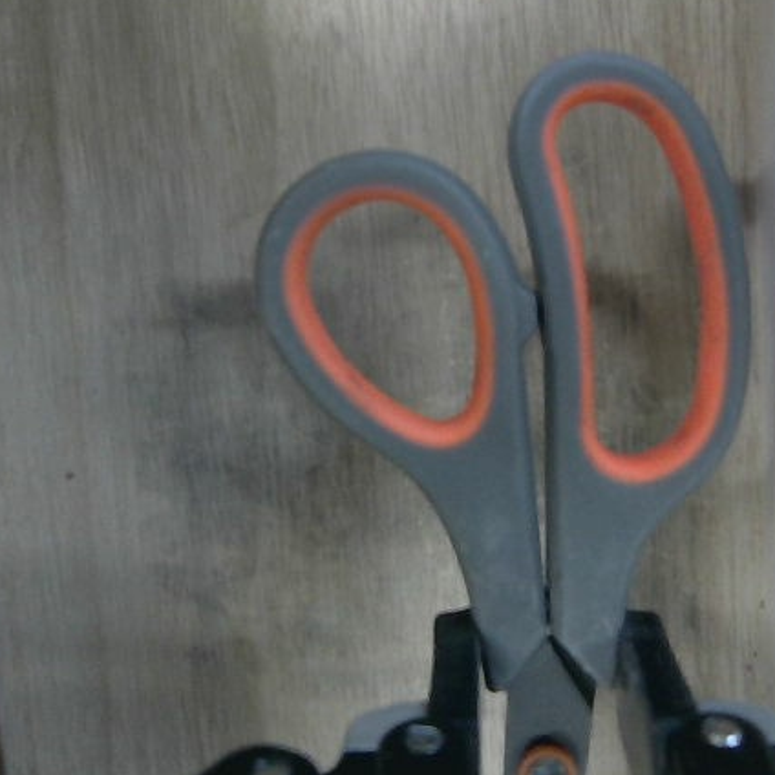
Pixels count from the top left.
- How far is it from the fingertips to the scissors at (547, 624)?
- It measures 0.8in.
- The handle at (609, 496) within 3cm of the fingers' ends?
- no
